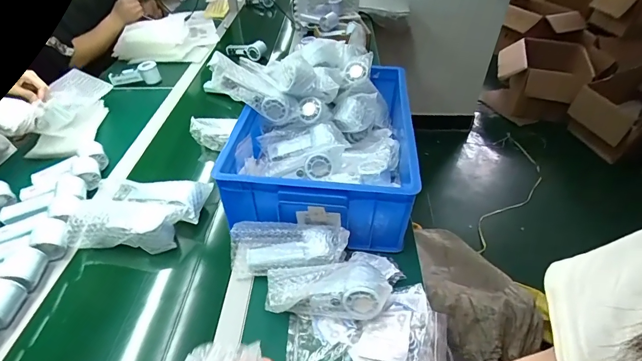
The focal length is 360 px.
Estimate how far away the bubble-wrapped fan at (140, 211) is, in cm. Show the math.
Edge pixels: (69, 217), (198, 221)
Physical size ≈ 25.6 cm
Size in the image = √((198 − 69)² + (221 − 217)²) = 129 px
Depth = focal length × physical size / size in the image = 360 × 25.6 / 129 = 71.4 cm
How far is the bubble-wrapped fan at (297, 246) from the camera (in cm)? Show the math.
Edge pixels: (231, 250), (347, 245)
Physical size ≈ 20.3 cm
Size in the image = √((347 − 231)² + (250 − 245)²) = 116 px
Depth = focal length × physical size / size in the image = 360 × 20.3 / 116 = 63.0 cm
